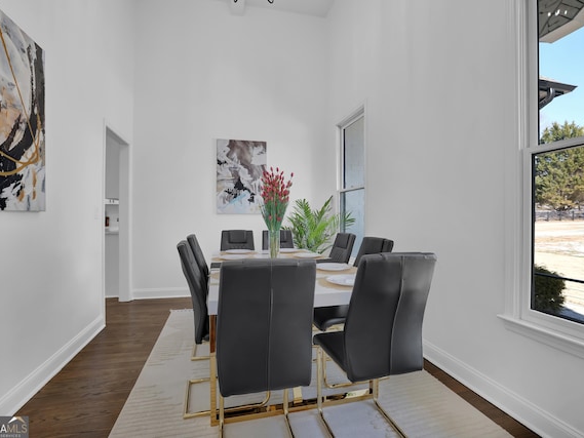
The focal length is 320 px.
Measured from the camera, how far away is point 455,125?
231 centimetres

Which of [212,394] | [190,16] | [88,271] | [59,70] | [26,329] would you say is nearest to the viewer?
[212,394]

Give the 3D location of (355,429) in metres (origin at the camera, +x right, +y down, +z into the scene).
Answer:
(0.33, 1.10, 1.68)

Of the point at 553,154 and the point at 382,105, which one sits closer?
the point at 553,154

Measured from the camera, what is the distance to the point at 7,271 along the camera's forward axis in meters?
1.81

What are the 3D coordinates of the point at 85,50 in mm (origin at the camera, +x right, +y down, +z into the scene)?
(-1867, -1524, 2891)

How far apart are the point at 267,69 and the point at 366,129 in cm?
213

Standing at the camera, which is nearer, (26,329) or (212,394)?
(212,394)

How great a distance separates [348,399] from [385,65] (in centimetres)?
301

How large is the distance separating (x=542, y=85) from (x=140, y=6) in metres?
4.86

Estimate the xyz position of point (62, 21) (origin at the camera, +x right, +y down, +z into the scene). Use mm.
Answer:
(-1786, -1540, 2481)

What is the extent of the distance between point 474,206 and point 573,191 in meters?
0.54

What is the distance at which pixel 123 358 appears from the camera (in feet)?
8.41

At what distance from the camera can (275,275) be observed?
128 centimetres

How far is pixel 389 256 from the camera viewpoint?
4.47ft

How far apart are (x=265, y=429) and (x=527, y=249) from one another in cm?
173

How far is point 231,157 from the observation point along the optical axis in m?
4.68

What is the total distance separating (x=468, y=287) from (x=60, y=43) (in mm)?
3508

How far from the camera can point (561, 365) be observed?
1566 mm

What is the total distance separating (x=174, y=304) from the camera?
13.7 ft

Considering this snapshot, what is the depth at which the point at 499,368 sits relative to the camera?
75.4 inches

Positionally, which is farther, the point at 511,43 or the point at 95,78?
the point at 95,78

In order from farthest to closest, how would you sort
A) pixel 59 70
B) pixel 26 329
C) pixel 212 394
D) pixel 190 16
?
pixel 190 16 > pixel 59 70 > pixel 26 329 > pixel 212 394
